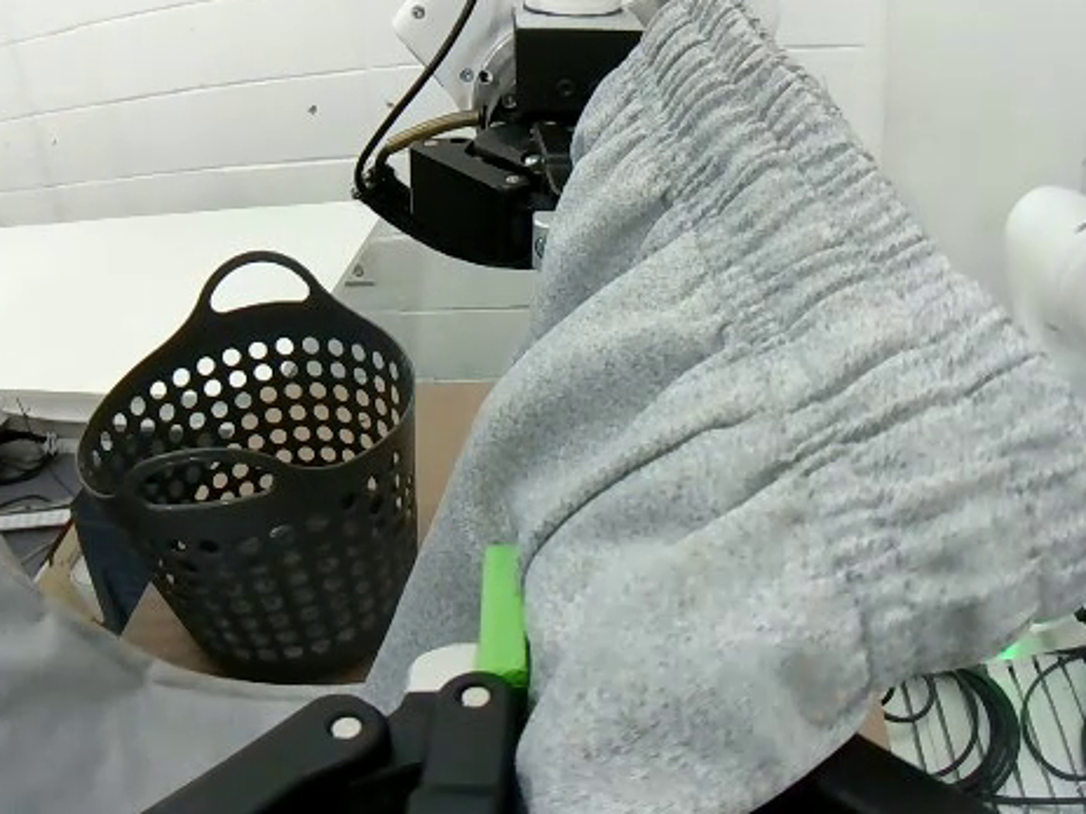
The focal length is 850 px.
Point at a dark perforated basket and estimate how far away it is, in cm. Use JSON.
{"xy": [289, 559], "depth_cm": 50.2}
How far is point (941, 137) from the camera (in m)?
1.53
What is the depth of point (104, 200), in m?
1.90
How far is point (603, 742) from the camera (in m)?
0.08
